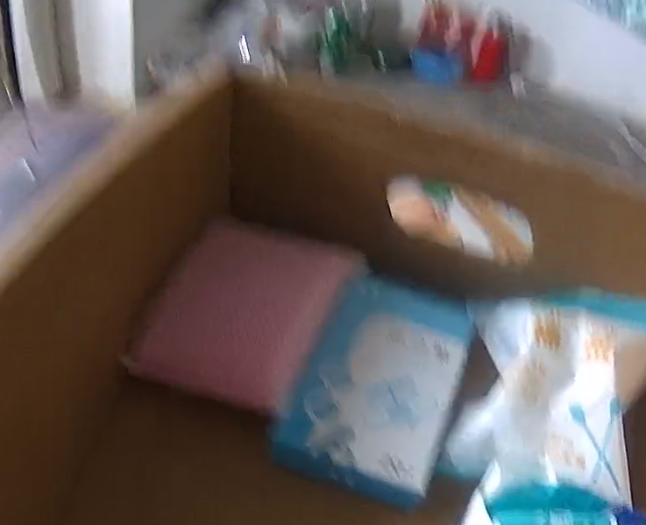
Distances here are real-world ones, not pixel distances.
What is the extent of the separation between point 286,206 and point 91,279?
14.4 cm

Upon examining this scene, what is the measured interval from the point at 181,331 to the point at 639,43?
5.384 feet

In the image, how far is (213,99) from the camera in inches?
12.80

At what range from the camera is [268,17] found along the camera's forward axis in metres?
1.563

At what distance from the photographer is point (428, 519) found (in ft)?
0.884

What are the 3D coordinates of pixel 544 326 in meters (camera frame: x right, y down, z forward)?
(0.107, 0.029, 0.304)

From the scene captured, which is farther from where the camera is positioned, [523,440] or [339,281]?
[339,281]

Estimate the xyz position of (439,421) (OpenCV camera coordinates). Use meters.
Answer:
(0.052, 0.070, 0.283)

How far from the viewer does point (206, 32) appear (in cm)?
156.9

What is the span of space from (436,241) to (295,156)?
0.298 feet

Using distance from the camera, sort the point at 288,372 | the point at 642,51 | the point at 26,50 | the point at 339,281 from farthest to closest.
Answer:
the point at 642,51, the point at 26,50, the point at 339,281, the point at 288,372

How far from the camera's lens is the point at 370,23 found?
1710 mm

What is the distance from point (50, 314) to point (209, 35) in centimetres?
146.3

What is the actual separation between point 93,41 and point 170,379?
1.318 meters

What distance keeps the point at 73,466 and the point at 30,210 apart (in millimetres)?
283

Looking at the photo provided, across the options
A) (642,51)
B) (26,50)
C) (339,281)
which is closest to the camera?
(339,281)

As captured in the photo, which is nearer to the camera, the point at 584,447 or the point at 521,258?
the point at 584,447

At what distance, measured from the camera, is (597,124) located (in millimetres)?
1612

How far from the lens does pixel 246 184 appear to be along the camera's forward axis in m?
0.379

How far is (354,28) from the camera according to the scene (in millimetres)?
1648

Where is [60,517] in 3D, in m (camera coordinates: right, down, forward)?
(-0.120, 0.104, 0.259)

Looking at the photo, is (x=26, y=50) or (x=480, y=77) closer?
(x=26, y=50)

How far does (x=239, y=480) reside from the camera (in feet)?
0.915
